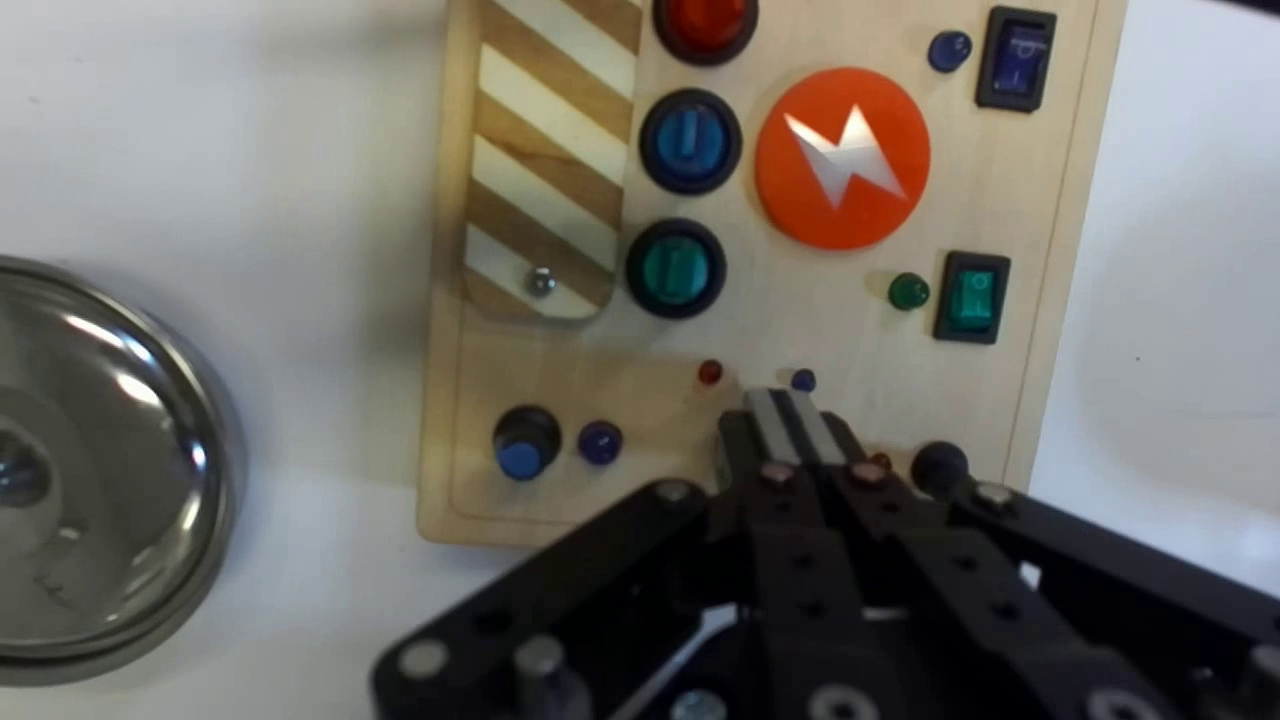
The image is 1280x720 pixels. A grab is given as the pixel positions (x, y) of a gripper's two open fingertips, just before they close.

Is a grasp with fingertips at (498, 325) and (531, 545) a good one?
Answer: Yes

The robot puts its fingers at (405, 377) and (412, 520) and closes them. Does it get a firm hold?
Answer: No

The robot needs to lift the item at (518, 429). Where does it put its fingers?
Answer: [[523, 368], [530, 503]]

